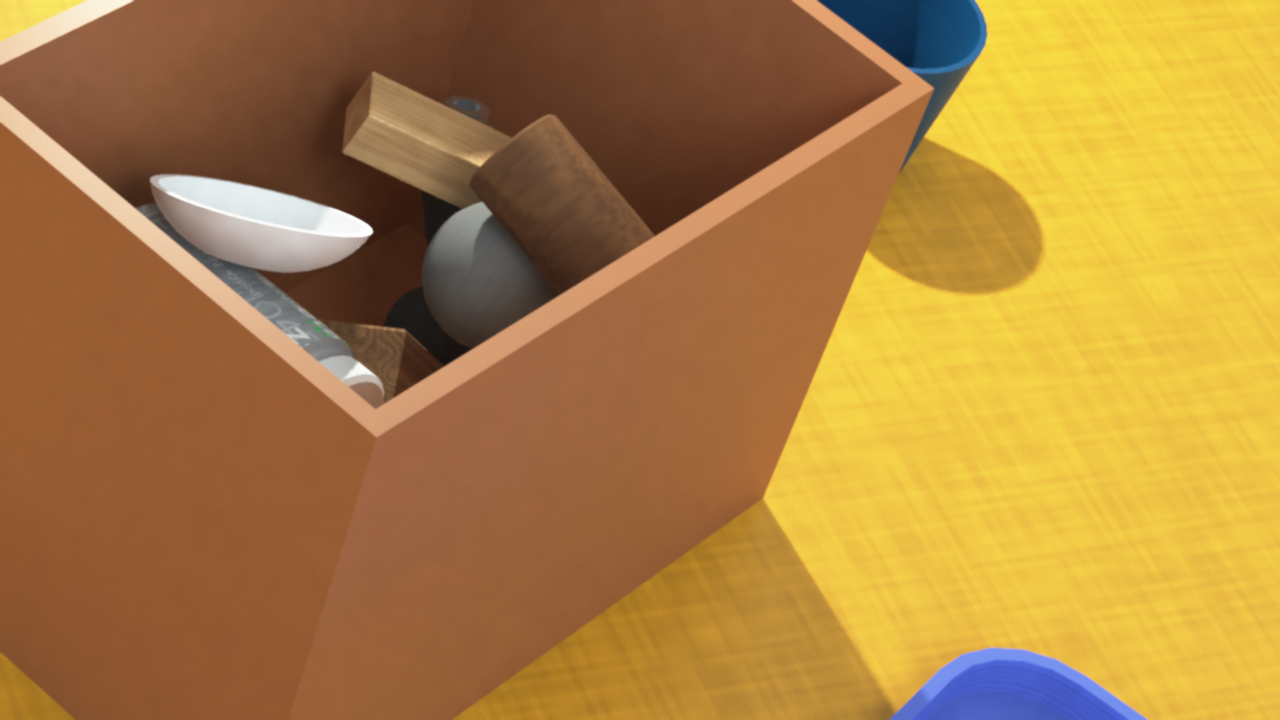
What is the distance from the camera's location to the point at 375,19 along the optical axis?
1456 mm

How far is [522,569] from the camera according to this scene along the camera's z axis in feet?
4.495

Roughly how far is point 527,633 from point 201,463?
0.203 m

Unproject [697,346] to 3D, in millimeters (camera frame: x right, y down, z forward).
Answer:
(20, -5, 1367)

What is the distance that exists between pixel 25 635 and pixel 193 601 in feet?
0.335

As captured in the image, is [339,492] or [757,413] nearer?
[339,492]

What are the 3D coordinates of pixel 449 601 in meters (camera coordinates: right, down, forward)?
(-0.066, 0.084, 1.332)

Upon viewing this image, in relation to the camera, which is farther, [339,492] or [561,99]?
[561,99]

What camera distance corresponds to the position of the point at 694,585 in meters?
1.494

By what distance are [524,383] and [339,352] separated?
0.106 metres

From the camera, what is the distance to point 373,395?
1343mm

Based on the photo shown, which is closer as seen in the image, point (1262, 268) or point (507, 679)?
point (507, 679)

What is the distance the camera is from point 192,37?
4.447 feet

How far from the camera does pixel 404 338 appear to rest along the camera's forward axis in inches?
54.38

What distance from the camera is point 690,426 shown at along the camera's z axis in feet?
4.642

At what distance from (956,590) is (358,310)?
26.4 cm

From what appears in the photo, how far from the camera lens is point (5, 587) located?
135.9 cm
